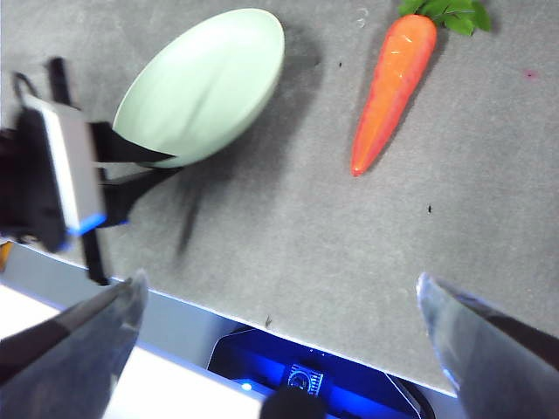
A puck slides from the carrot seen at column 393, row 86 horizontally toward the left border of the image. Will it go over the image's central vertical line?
Yes
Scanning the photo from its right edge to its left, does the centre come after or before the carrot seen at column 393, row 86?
After
